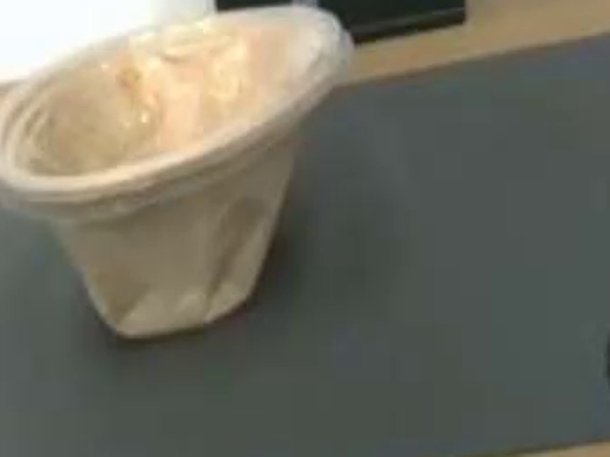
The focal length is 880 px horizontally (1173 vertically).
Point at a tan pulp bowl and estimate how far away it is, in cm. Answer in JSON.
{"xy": [168, 161], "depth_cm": 28.6}
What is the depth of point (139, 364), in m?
0.347
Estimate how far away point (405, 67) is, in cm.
60.6
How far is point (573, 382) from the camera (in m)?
0.279
